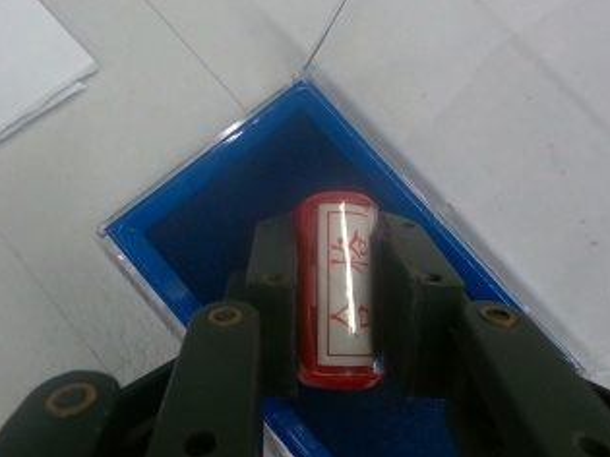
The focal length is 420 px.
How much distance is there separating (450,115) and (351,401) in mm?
114

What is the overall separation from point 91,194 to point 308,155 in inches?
2.94

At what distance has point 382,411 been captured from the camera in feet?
0.410

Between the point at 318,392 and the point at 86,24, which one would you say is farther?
the point at 86,24

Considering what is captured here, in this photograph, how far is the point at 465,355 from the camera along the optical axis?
68 millimetres

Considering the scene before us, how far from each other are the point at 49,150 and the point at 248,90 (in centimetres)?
7.3

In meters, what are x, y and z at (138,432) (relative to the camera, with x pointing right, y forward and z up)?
(-0.025, 0.062, -0.031)

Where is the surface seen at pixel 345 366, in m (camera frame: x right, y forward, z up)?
(0.009, 0.090, -0.030)

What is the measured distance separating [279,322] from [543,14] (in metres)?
0.189

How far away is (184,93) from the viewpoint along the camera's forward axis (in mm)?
153

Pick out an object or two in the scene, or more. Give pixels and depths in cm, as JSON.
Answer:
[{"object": "small red stamp", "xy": [335, 293], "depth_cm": 9.3}]

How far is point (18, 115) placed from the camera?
0.464 ft

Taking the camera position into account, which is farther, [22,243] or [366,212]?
[22,243]

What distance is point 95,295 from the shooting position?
13.4 cm

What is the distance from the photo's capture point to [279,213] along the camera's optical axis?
133 millimetres

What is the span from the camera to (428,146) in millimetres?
163

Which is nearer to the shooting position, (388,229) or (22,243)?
(388,229)

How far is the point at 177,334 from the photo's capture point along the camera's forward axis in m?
0.136
